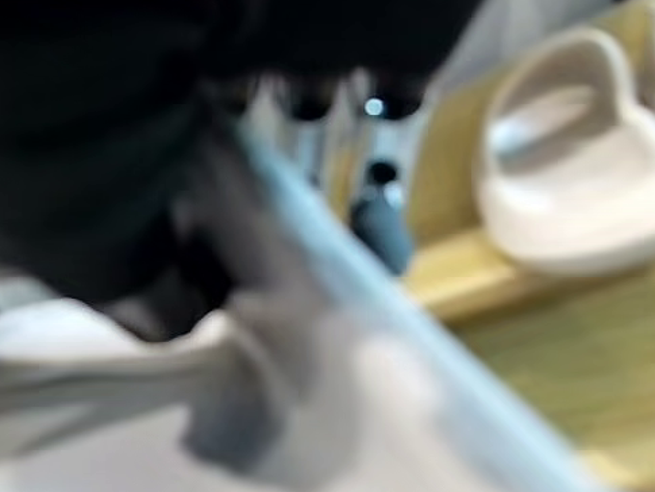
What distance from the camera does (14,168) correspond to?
5.6 centimetres

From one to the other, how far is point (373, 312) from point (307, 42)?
49 millimetres

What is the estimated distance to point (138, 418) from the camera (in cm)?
10.3

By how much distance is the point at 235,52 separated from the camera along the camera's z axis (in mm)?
73

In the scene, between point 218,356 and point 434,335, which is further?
point 218,356

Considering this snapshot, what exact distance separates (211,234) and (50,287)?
0.125 feet

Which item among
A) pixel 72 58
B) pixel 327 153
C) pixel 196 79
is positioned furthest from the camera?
pixel 327 153

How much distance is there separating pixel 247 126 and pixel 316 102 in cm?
3.5

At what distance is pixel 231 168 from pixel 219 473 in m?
0.067

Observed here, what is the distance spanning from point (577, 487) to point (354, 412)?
0.035 m

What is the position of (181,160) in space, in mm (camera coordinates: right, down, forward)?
(-26, -15, 73)

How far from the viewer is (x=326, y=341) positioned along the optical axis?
0.083 m

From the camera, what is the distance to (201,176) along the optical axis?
0.100 metres

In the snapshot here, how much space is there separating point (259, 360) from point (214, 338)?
0.023m

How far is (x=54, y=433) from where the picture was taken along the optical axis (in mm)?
101

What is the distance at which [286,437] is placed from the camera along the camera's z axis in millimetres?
89

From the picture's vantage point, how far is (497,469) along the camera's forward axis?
0.066 m

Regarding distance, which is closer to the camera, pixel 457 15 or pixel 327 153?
pixel 457 15

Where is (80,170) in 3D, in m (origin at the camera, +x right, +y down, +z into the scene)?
(-0.037, -0.011, 0.060)

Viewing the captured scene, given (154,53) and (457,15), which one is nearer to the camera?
(154,53)

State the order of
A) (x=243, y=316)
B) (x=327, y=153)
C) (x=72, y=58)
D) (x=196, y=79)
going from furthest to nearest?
1. (x=327, y=153)
2. (x=243, y=316)
3. (x=196, y=79)
4. (x=72, y=58)

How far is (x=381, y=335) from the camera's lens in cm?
7.7

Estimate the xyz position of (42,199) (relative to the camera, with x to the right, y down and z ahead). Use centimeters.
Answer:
(-4.3, -0.7, 6.1)
